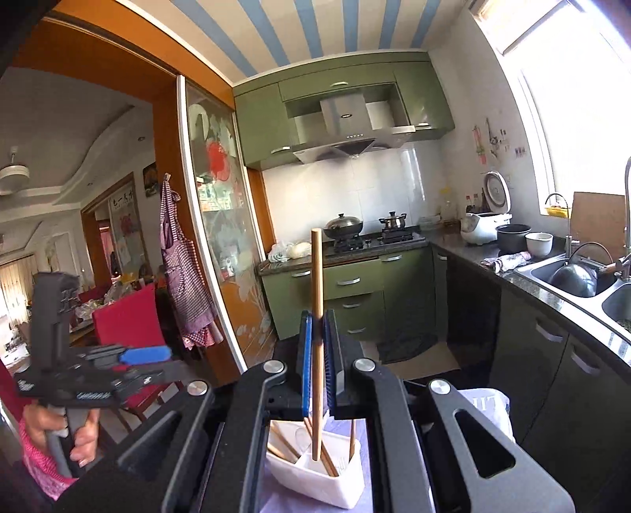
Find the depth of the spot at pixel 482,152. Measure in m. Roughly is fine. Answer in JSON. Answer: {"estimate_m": 1.3}
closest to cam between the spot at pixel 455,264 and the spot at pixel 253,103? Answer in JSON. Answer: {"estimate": "spot at pixel 455,264"}
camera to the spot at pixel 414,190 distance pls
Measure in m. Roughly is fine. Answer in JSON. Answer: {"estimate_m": 2.0}
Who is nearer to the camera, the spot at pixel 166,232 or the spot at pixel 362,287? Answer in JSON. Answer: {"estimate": "spot at pixel 166,232"}
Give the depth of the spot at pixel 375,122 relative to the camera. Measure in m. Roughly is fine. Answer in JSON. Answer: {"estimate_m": 1.9}
